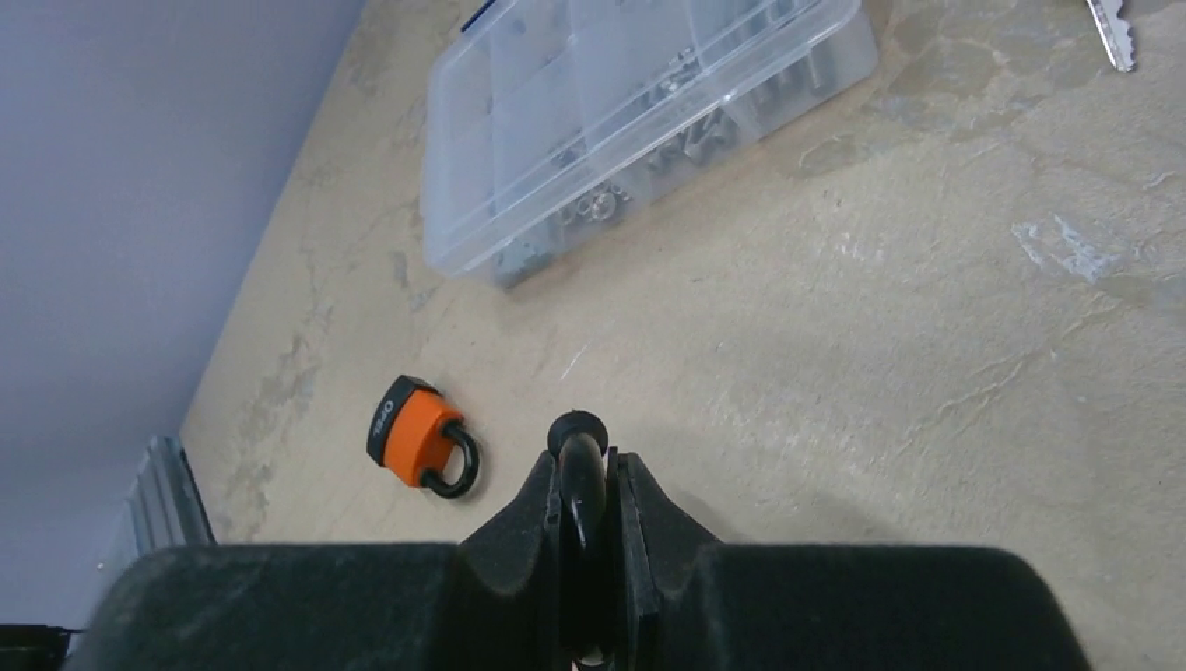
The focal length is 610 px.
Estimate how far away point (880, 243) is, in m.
0.188
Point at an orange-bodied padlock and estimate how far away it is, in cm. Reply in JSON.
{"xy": [417, 429], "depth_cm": 29.0}
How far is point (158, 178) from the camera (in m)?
0.540
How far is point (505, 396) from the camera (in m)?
0.286
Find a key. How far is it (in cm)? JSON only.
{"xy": [1113, 27], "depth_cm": 16.2}
